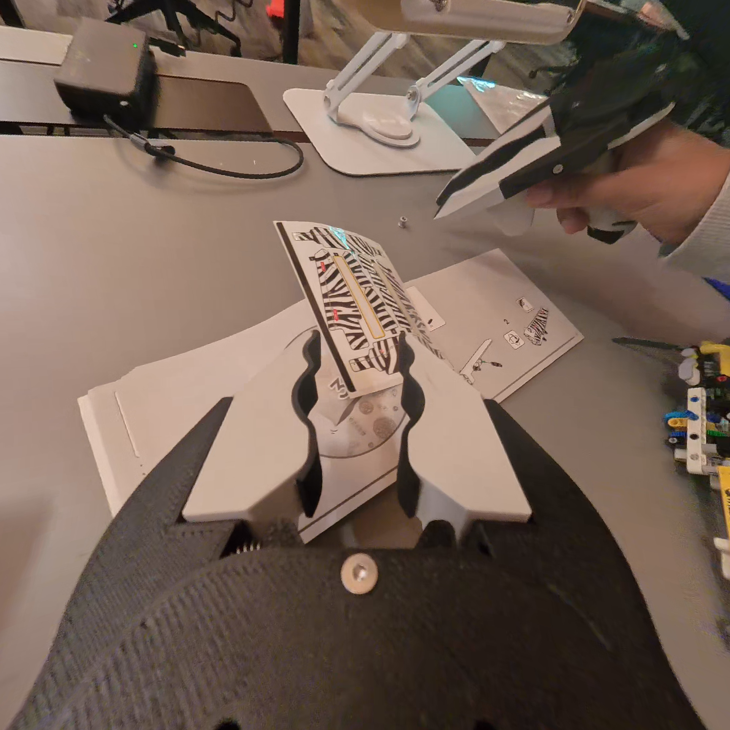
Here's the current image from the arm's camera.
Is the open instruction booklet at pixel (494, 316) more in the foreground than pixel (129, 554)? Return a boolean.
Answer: false
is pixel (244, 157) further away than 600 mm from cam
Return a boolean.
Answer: false
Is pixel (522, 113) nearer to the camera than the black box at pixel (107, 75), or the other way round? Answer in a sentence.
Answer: The black box at pixel (107, 75) sits closer.
